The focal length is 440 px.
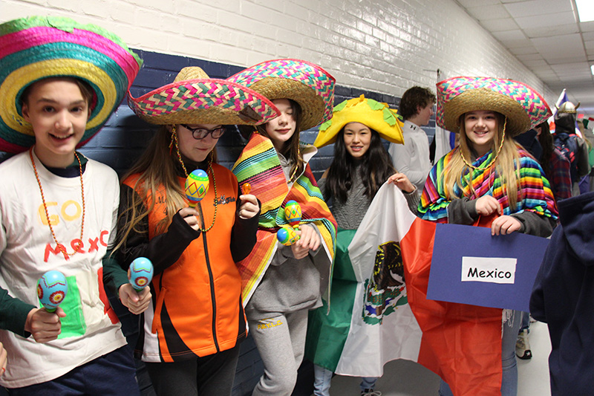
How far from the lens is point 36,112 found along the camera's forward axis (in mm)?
1244

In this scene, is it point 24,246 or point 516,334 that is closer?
point 24,246

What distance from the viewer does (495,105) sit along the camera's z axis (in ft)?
7.20

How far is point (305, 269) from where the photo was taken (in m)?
2.08

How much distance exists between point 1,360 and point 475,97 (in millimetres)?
2183

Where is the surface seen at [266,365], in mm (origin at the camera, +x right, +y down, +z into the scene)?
(-135, 753, 1965)

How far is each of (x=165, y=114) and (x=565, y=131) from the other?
5383mm

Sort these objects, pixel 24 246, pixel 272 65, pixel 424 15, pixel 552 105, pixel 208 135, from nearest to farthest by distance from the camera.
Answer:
pixel 24 246, pixel 208 135, pixel 272 65, pixel 424 15, pixel 552 105

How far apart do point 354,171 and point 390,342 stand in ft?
3.38

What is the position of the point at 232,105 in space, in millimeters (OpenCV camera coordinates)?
(-229, -325, 1544)

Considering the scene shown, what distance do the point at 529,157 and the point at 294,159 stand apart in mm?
1159

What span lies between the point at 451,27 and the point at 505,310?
15.7ft

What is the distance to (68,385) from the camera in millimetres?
1312

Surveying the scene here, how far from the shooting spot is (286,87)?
200 cm

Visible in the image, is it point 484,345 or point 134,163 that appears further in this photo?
point 484,345

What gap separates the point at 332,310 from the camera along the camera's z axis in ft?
8.45

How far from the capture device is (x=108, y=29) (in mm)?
1809

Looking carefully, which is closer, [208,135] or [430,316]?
[208,135]

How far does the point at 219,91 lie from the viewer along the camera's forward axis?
149cm

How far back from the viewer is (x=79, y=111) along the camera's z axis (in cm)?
131

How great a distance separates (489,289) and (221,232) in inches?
50.5

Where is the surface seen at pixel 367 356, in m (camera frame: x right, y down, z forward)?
(0.41, 0.90, 2.50)

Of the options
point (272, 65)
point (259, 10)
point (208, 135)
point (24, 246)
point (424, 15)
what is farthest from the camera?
point (424, 15)
